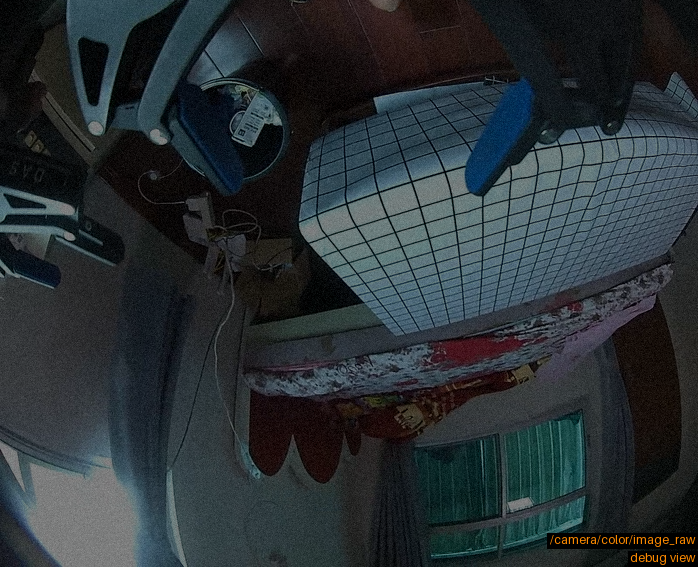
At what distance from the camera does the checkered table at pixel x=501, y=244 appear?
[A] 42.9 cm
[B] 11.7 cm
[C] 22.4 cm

[A]

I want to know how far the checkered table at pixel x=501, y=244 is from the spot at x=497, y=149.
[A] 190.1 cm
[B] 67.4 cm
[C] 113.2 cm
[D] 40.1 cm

[D]

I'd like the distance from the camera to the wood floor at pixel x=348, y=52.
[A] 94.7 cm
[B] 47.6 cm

[B]

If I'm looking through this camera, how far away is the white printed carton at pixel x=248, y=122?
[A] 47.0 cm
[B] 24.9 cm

[A]

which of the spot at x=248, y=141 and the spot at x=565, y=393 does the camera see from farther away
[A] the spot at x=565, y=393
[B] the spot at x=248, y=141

[A]

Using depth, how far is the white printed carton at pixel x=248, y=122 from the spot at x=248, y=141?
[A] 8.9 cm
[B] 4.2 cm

[B]

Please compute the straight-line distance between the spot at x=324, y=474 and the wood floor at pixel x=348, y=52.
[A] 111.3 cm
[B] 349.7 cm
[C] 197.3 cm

[C]

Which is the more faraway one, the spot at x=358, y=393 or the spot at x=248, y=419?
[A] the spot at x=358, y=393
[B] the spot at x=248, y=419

[A]

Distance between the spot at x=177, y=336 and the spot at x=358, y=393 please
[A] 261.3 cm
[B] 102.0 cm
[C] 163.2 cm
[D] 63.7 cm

[B]

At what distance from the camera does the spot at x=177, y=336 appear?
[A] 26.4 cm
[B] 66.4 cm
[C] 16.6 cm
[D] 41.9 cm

[B]

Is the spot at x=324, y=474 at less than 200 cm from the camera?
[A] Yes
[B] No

[A]

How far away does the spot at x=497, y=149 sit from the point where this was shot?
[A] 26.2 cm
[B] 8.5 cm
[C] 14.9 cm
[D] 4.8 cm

[B]

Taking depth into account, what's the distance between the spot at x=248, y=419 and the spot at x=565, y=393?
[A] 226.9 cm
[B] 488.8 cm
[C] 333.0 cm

[A]

